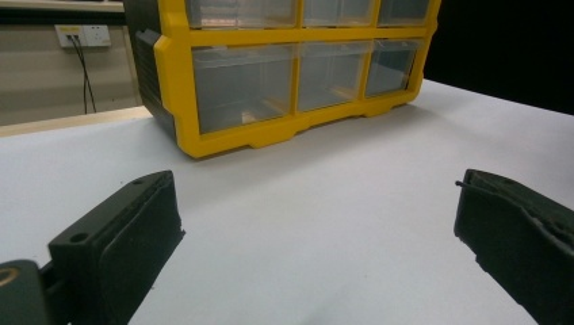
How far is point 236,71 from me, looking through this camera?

~28.8 centimeters.

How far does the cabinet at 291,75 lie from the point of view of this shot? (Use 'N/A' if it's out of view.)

~32.8 centimeters.

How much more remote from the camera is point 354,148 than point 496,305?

~17.0 centimeters.

